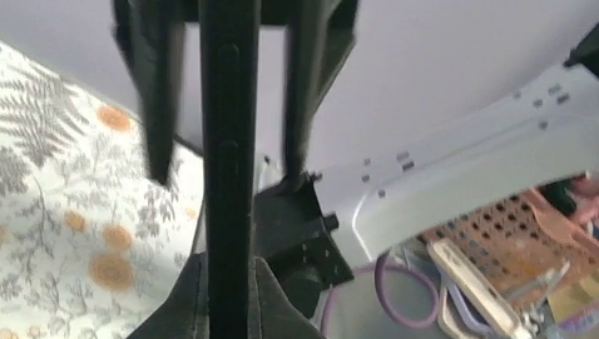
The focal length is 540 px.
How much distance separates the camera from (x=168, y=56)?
0.118 m

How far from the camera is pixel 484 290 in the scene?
0.784m

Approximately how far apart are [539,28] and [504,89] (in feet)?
0.265

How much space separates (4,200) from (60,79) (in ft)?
0.687

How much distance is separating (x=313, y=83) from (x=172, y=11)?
3.5cm

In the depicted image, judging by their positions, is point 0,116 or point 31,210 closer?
point 31,210

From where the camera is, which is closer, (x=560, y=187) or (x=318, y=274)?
(x=318, y=274)

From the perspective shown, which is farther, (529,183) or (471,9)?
(471,9)

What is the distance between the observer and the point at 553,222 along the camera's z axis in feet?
2.553

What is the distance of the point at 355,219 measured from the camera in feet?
1.224

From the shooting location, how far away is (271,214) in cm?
39.9

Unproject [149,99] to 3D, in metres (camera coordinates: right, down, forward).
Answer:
(-0.033, -0.015, 0.116)

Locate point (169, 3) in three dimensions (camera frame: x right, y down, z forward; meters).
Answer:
(-0.029, -0.036, 0.117)

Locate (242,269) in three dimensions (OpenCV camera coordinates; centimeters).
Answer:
(-1.0, 1.7, 8.9)

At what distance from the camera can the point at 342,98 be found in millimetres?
702

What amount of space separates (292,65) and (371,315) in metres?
0.544

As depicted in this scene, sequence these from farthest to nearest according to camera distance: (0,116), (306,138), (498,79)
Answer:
(498,79) > (0,116) > (306,138)

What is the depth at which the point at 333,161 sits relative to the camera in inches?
29.68

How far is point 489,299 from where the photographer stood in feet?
2.532

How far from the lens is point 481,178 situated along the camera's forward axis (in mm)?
372

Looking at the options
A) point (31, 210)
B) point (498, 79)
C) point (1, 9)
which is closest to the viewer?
point (31, 210)

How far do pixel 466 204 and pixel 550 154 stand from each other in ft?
0.197

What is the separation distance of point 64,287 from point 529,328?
0.663 meters
